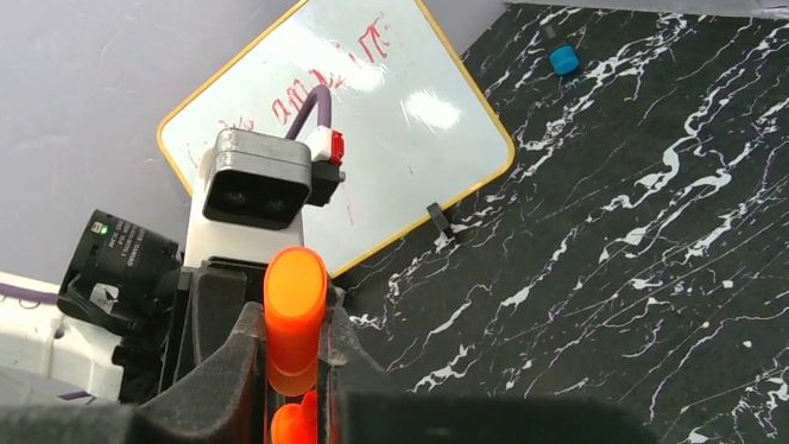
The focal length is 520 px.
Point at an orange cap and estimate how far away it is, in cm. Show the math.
Location: (295, 283)
Edge pixels: (295, 247), (295, 395)
Span in pixels = 395 - 247 = 148 px
Real span ≈ 4.0 cm
Depth = focal length * real span / span in pixels = 520 * 4.0 / 148 = 14.1 cm
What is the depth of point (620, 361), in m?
0.384
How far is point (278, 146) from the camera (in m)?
0.219
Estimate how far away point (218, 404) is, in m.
0.077
